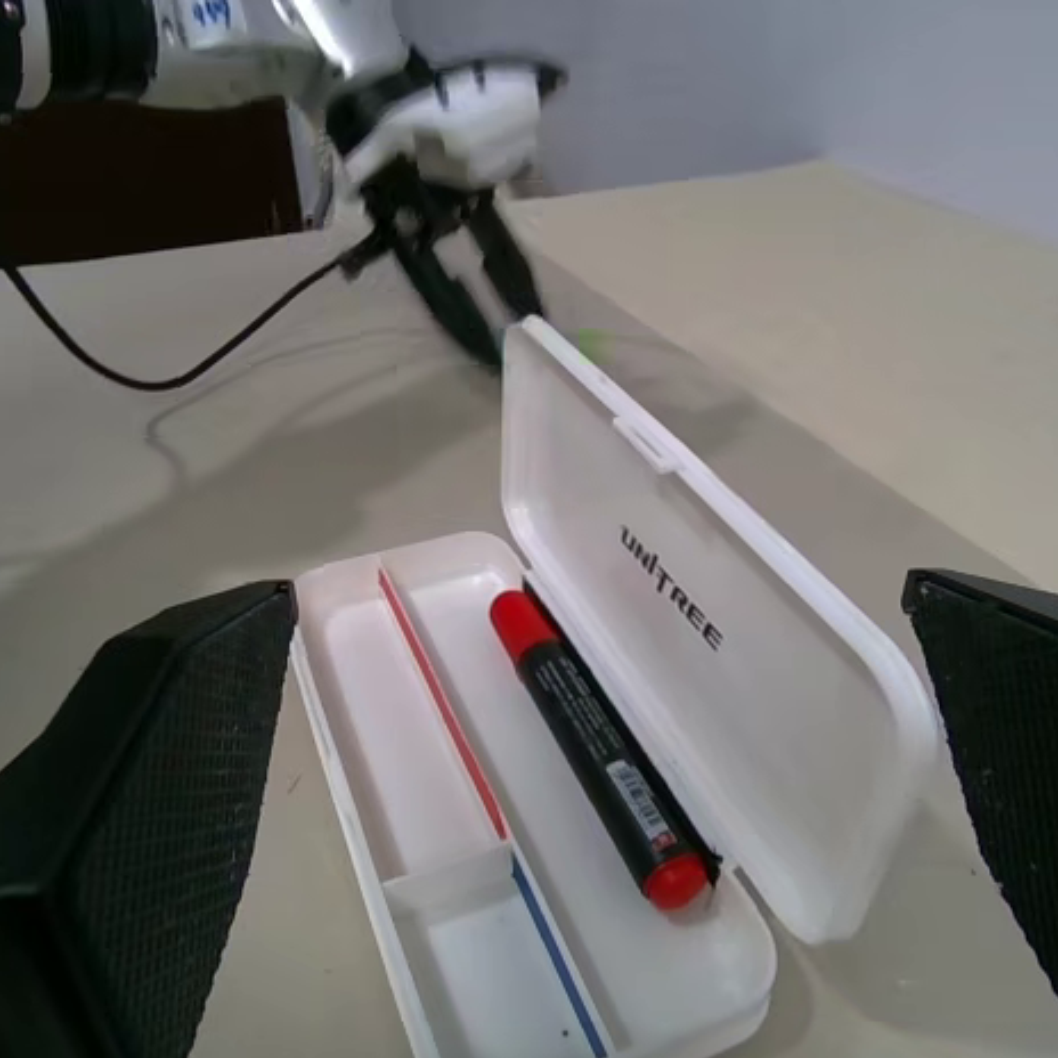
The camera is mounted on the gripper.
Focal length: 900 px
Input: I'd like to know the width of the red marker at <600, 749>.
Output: 2.0cm
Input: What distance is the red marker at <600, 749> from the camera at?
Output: It's roughly 25.2cm from the lens.
